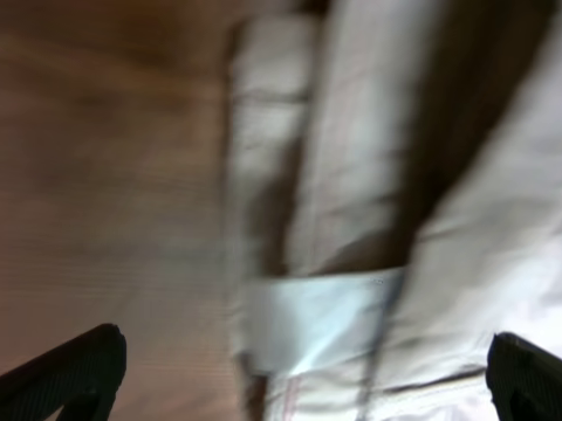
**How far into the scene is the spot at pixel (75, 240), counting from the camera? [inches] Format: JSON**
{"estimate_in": 6.0}

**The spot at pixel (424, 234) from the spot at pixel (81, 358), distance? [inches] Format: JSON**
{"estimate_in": 5.3}

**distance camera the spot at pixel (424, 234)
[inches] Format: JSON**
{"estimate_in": 6.4}

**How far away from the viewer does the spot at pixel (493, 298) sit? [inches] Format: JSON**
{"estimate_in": 7.3}

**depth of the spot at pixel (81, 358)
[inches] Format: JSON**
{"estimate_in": 3.2}

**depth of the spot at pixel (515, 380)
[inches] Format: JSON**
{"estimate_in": 3.1}

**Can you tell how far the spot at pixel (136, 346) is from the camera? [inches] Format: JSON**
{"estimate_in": 7.1}

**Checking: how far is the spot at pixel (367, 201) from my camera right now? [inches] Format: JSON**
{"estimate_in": 6.0}

